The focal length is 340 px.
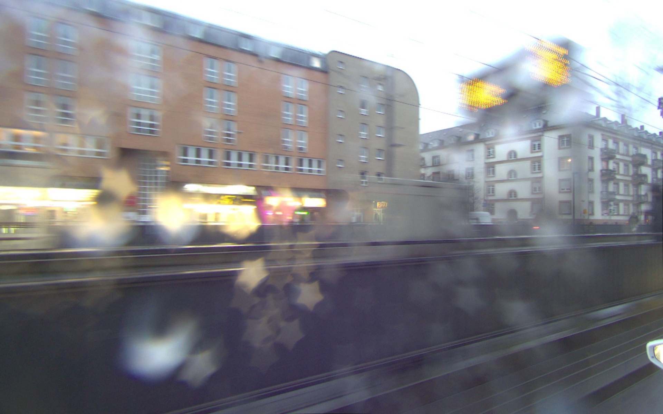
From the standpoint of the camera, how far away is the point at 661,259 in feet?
16.8

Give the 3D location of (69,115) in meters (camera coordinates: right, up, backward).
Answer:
(-22.30, 7.65, -28.68)

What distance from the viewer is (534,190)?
2120 inches

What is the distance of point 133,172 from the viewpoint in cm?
3010

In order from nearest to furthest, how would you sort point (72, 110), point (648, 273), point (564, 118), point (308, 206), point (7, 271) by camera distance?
point (564, 118), point (648, 273), point (7, 271), point (72, 110), point (308, 206)

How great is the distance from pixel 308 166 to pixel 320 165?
61.1 inches

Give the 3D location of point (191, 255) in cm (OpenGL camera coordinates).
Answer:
(-421, -130, -1005)

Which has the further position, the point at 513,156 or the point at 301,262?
the point at 513,156

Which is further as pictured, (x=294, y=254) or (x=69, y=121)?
(x=69, y=121)

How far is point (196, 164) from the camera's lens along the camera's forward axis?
31.5 metres

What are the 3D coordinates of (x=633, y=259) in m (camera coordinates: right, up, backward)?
(4.05, -0.65, -4.60)

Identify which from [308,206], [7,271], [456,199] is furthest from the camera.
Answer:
[308,206]

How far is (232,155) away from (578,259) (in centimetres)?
3263

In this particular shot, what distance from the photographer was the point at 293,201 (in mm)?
35867

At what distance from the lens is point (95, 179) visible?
33.0m

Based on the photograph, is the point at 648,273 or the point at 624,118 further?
the point at 624,118

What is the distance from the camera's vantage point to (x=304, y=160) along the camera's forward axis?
122 feet

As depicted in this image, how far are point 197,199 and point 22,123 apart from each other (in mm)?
13796

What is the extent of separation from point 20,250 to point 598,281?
1398 centimetres

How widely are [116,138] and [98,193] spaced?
15.1 feet

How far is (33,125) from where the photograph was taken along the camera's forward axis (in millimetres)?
25831

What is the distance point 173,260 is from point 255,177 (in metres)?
25.1

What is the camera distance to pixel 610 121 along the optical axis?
6.46m
